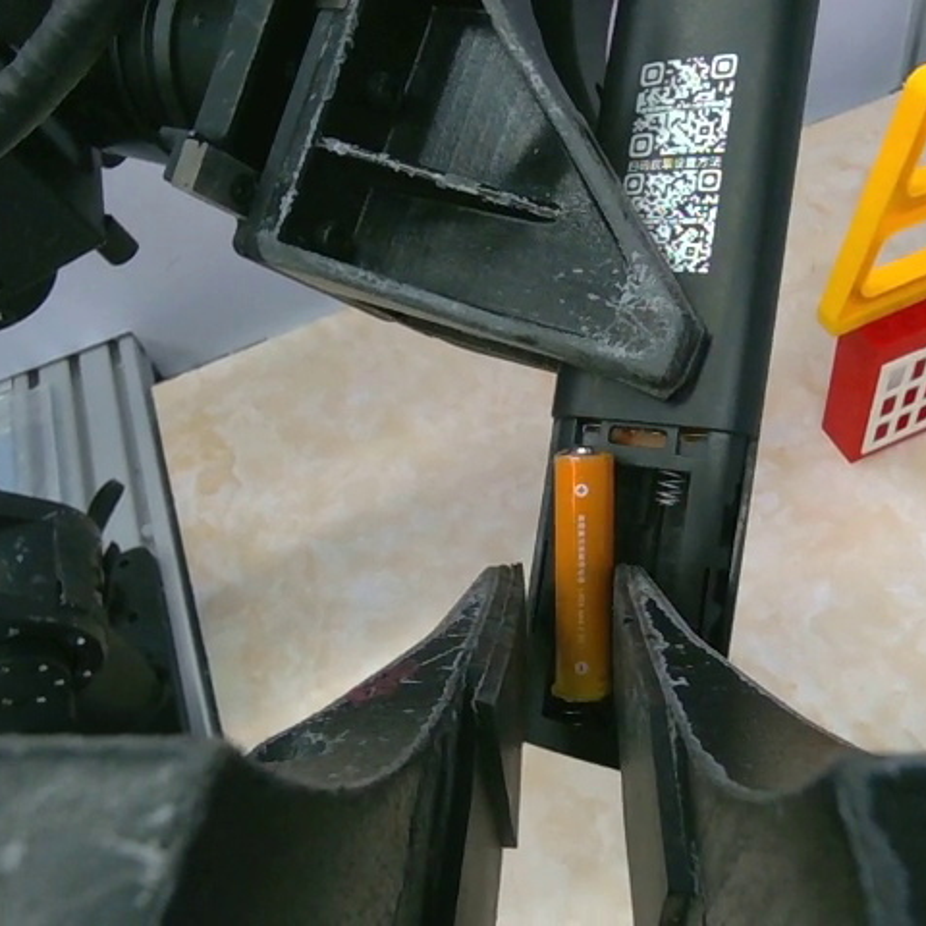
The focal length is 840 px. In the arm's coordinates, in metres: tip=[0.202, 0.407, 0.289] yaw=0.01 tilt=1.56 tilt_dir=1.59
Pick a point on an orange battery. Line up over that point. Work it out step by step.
Orange battery: at (585, 467)
Spot straight below the gripper: (566, 583)
Gap right in the picture ≈ 0.005 m
Gap up in the picture ≈ 0.010 m
Picture right, in the arm's axes = (cos(yaw), sin(yaw)) = (cos(0.01), sin(0.01)) = (1.000, 0.010)
Picture up, in the arm's axes = (-sin(yaw), cos(yaw)) = (-0.010, 1.000)
Move = gap right × picture right + gap up × picture up = 0.005 × (1.000, 0.010) + 0.010 × (-0.010, 1.000) = (0.005, 0.010) m
Target = tip + move = (0.202, 0.407) + (0.005, 0.010) = (0.207, 0.417) m
Length of the move = √(0.005² + 0.010²) = 0.011 m
Lined up before the move (within 0.02 m)? 0.011 < 0.02, so yes
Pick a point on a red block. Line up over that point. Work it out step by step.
Red block: at (898, 361)
Spot straight below the gripper: (566, 583)
Gap right in the picture ≈ 0.147 m
Gap up in the picture ≈ 0.235 m
Picture right, in the arm's axes = (cos(yaw), sin(yaw)) = (cos(0.01), sin(0.01)) = (1.000, 0.010)
Picture up, in the arm's axes = (-sin(yaw), cos(yaw)) = (-0.010, 1.000)
Move = gap right × picture right + gap up × picture up = 0.147 × (1.000, 0.010) + 0.235 × (-0.010, 1.000) = (0.145, 0.236) m
Target = tip + move = (0.202, 0.407) + (0.145, 0.236) = (0.347, 0.643) m
Length of the move = √(0.145² + 0.236²) = 0.277 m
Lined up before the move (within 0.02 m)? 0.277 ≥ 0.02, so no
